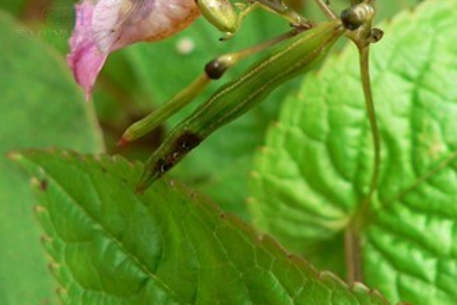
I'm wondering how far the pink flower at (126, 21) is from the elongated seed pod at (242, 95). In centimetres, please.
1.4 cm.
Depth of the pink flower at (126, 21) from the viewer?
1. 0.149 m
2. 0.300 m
1
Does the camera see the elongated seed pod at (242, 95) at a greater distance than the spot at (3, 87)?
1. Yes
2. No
2
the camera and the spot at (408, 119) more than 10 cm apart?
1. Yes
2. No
1
